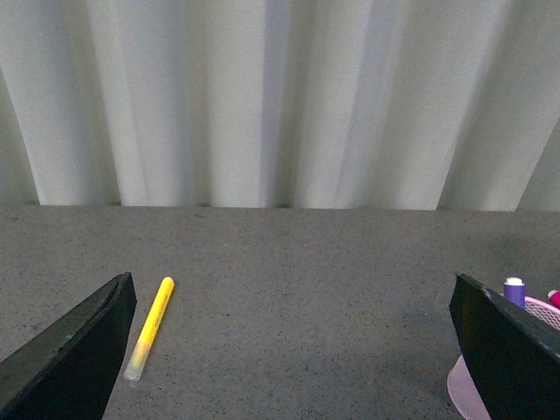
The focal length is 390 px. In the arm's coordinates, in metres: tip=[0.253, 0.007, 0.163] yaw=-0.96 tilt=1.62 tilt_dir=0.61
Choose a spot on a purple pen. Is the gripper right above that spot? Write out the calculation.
Purple pen: at (514, 286)
Going straight down, the gripper lands: below the picture
Error right in the picture ≈ 0.223 m
Error up in the picture ≈ 0.188 m
Picture right, in the arm's axes = (cos(yaw), sin(yaw)) = (cos(-0.96), sin(-0.96)) = (0.574, -0.819)
Picture up, in the arm's axes = (-sin(yaw), cos(yaw)) = (0.819, 0.574)
Move = error right × picture right + error up × picture up = 0.223 × (0.574, -0.819) + 0.188 × (0.819, 0.574) = (0.282, -0.075) m
Target = tip + move = (0.253, 0.007) + (0.282, -0.075) = (0.535, -0.068) m
Distance to move = √(0.282² + (-0.075)²) = 0.292 m
Lined up (within 0.02 m)? 0.292 ≥ 0.02, so no
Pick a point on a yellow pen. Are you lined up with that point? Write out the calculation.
Yellow pen: at (148, 334)
Going straight down, the gripper lands: below the picture
Error right in the picture ≈ -0.110 m
Error up in the picture ≈ 0.221 m
Picture right, in the arm's axes = (cos(yaw), sin(yaw)) = (cos(-0.96), sin(-0.96)) = (0.574, -0.819)
Picture up, in the arm's axes = (-sin(yaw), cos(yaw)) = (0.819, 0.574)
Move = error right × picture right + error up × picture up = -0.110 × (0.574, -0.819) + 0.221 × (0.819, 0.574) = (0.118, 0.217) m
Target = tip + move = (0.253, 0.007) + (0.118, 0.217) = (0.371, 0.224) m
Distance to move = √(0.118² + 0.217²) = 0.247 m
Lined up (within 0.02 m)? 0.247 ≥ 0.02, so no
